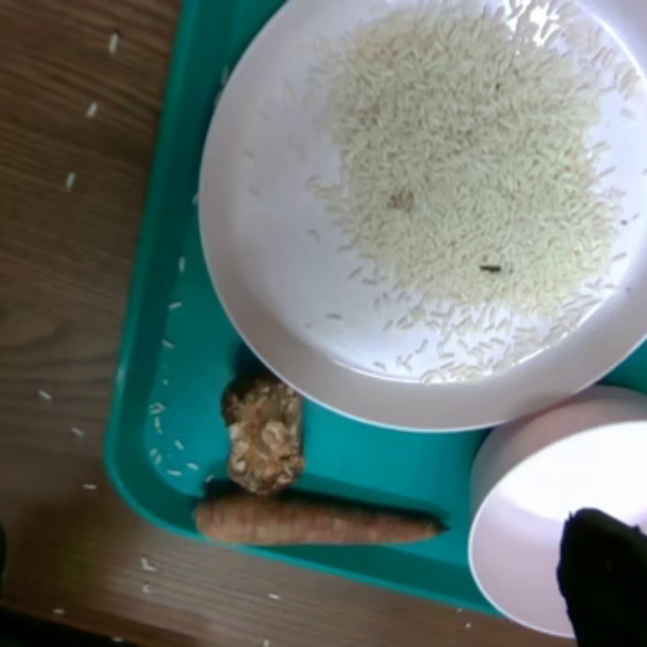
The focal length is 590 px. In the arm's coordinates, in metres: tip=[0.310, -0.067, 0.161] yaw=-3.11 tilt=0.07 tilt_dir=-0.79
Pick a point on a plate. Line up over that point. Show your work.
Plate: at (308, 315)
Going straight down, the gripper lands at: (301, 257)
Offset right in the image ≈ 0.003 m
Offset up in the image ≈ -0.026 m
Image right, in the arm's axes = (cos(yaw), sin(yaw)) = (cos(-3.11), sin(-3.11)) = (-1.000, -0.032)
Image up, in the arm's axes = (-sin(yaw), cos(yaw)) = (0.032, -1.000)
Move = offset right × image right + offset up × image up = 0.003 × (-1.000, -0.032) + (-0.026) × (0.032, -1.000) = (-0.004, 0.026) m
New position = tip + move = (0.310, -0.067) + (-0.004, 0.026) = (0.306, -0.041) m
Length of the move = √((-0.004)² + 0.026²) = 0.026 m
Lined up before moving (within 0.02 m)? 0.026 ≥ 0.02, so no
